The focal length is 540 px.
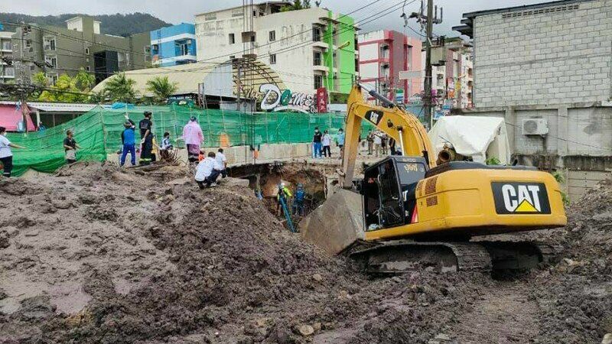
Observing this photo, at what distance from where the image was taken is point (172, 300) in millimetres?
7074

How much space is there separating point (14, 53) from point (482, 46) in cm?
6415

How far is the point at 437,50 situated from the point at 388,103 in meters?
13.5

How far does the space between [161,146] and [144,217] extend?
968 centimetres

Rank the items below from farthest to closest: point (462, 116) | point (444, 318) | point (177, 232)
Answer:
1. point (462, 116)
2. point (177, 232)
3. point (444, 318)

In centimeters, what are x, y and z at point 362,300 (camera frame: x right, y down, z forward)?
(79, 180, 750)

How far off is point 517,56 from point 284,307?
15.9 m

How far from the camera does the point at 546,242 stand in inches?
371

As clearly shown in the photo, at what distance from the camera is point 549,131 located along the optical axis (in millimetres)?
18406

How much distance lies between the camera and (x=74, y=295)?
6711 millimetres

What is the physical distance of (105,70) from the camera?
199 feet

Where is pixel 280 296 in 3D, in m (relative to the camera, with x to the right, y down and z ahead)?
(-0.38, 1.86, 8.00)

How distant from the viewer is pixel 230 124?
2403cm

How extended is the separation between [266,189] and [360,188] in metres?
15.0

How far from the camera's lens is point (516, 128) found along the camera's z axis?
19.2 metres

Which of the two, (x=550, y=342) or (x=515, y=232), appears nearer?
(x=550, y=342)

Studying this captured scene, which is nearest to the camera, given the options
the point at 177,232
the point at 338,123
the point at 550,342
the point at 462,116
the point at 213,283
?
the point at 550,342

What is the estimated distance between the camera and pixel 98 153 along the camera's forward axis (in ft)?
53.1

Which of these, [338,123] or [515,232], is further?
[338,123]

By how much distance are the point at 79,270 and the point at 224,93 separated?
103 ft

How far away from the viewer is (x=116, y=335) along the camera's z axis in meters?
6.09

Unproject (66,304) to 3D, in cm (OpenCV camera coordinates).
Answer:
(-291, 161, 653)
